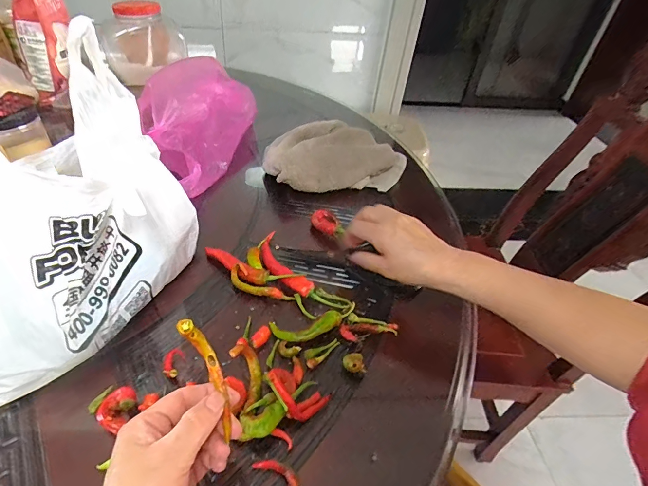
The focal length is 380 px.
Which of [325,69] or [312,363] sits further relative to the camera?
[325,69]

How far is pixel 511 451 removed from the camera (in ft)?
3.631

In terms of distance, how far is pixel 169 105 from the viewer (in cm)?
58.6

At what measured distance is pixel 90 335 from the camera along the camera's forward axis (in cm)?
32.8

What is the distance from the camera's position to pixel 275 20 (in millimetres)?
1265

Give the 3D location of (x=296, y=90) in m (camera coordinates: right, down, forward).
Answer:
(-0.071, -0.368, 0.906)

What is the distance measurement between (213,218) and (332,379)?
0.302 m

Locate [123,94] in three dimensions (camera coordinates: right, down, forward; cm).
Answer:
(-20.9, -15.4, 37.3)

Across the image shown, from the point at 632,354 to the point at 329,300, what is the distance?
0.886ft

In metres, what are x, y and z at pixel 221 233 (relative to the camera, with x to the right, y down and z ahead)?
(-0.151, -0.014, 0.536)

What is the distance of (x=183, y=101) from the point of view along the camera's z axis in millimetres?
601

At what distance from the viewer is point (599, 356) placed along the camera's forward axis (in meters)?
0.351

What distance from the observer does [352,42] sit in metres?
1.302

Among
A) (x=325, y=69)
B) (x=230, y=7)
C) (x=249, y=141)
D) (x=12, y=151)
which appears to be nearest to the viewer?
(x=12, y=151)

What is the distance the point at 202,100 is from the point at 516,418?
1049 mm

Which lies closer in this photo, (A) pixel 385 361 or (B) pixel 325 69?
(A) pixel 385 361

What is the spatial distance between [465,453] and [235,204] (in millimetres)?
966

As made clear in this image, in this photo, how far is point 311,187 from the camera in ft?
1.942

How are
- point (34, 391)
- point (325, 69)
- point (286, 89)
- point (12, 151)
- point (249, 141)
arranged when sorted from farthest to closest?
point (325, 69)
point (286, 89)
point (249, 141)
point (12, 151)
point (34, 391)

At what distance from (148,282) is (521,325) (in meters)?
0.380

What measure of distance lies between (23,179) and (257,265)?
0.259 meters

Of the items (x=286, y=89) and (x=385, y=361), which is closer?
(x=385, y=361)

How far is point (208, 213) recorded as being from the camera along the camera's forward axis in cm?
57.4
